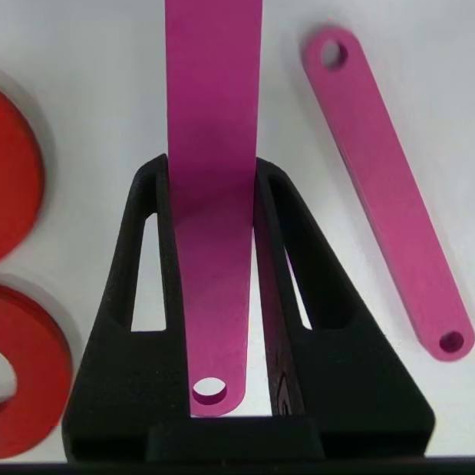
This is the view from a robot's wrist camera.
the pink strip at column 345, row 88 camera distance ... 15.9cm
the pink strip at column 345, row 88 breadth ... 1.8cm
